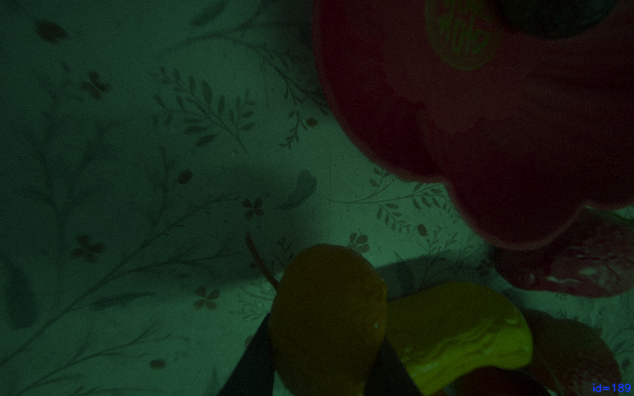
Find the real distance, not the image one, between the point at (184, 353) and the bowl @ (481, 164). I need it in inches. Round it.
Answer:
About 8 inches
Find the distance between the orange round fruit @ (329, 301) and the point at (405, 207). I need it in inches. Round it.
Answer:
About 4 inches
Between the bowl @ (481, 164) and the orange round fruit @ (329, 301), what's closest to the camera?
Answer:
The orange round fruit
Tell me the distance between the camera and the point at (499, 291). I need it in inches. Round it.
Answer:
About 7 inches
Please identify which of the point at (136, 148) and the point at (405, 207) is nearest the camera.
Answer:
The point at (136, 148)
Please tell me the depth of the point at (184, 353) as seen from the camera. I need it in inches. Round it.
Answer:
About 5 inches
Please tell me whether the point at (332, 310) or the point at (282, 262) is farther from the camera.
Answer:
The point at (282, 262)
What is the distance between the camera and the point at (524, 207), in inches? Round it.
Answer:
About 5 inches
